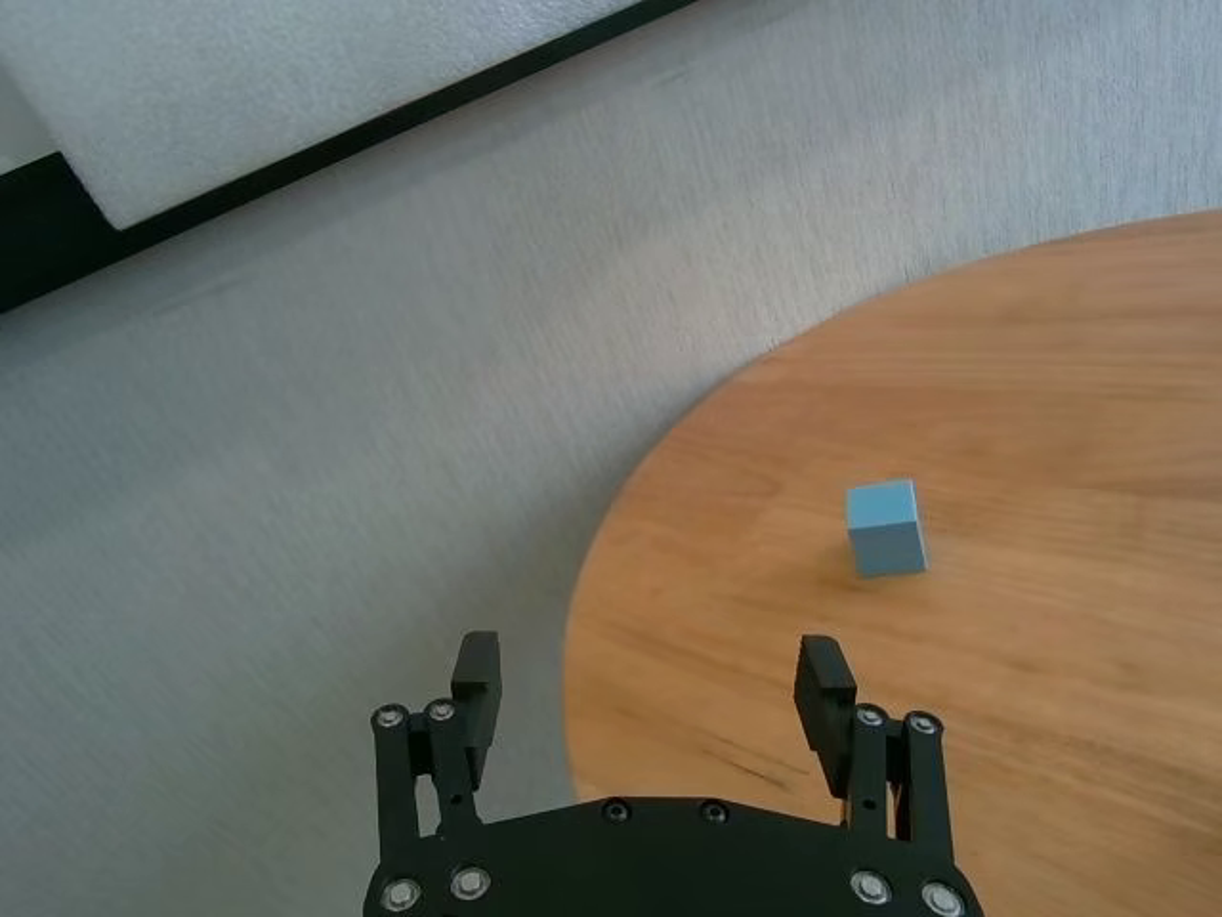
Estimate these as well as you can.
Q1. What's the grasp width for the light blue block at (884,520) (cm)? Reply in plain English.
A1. The light blue block at (884,520) has a width of 2.9 cm.

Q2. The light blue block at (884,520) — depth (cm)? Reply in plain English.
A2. The distance between the lens and the light blue block at (884,520) is 32.8 cm.

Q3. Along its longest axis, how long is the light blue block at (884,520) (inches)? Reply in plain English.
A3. The object referred to as the light blue block at (884,520) is roughly 1.6 in long.

